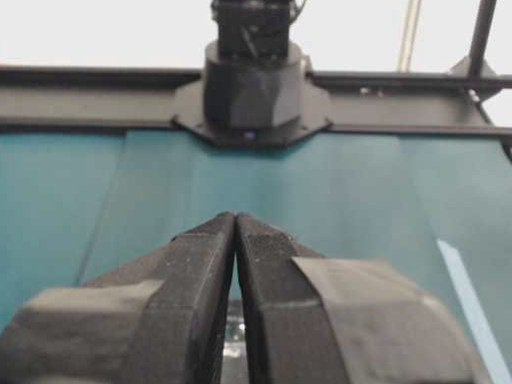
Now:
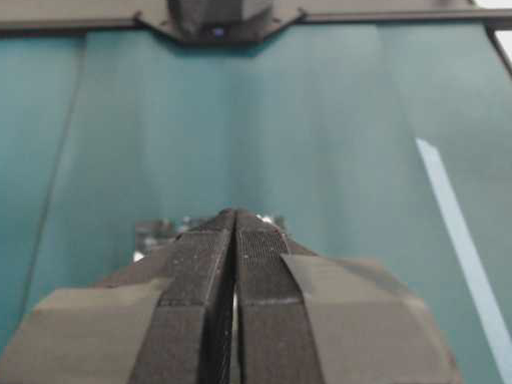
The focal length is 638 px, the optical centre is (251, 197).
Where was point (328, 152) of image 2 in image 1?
[350, 245]
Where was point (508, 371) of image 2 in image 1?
out of view
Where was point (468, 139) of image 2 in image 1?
[486, 240]
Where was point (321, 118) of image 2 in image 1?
[344, 214]
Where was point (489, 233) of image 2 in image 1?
[508, 326]
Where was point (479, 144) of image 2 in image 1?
[497, 245]
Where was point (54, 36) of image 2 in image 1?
[97, 133]
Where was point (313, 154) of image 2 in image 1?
[335, 246]
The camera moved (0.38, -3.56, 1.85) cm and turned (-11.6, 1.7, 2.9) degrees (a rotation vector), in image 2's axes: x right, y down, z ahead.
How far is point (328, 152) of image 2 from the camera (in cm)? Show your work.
In image 1: (350, 245)
Lens distortion: small
Without the rotation = (350, 245) rotated by (11.6, -1.7, -2.9) degrees = (330, 111)
Parallax in y = 111 - 152 = -41 px
Pixels from centre = 111 - 197 = -86 px
Depth = (focal length · move down - pixels from centre · move ahead) / parallax = (638 · (-3.56) - (-86) · 1.85) / (-41) = (-2271.28 - (-159.1)) / (-41) = -2112.18 / (-41) = 51.5 cm
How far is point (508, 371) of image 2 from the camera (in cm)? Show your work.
In image 1: out of view, so can't triangulate
Depth ≈ 37.1 cm
